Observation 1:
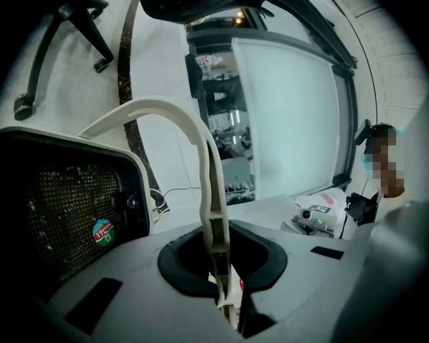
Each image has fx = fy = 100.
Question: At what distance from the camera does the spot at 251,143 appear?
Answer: roughly 82.4 cm

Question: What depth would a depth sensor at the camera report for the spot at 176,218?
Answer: roughly 55.2 cm

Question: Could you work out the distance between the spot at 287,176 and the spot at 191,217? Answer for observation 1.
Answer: roughly 101.9 cm

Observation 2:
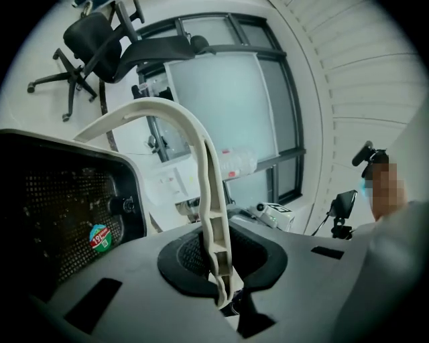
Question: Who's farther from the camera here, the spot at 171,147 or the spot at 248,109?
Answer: the spot at 171,147

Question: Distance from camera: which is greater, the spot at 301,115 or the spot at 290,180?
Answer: the spot at 290,180

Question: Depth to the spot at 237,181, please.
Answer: roughly 141.0 cm

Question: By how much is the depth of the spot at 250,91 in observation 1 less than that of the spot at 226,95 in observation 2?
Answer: 42.4 cm

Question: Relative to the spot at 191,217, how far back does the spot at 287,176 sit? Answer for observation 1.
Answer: roughly 39.9 cm

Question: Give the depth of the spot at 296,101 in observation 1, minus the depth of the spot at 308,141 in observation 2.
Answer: -57.8 cm

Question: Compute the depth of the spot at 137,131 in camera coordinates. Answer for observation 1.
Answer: roughly 42.1 cm

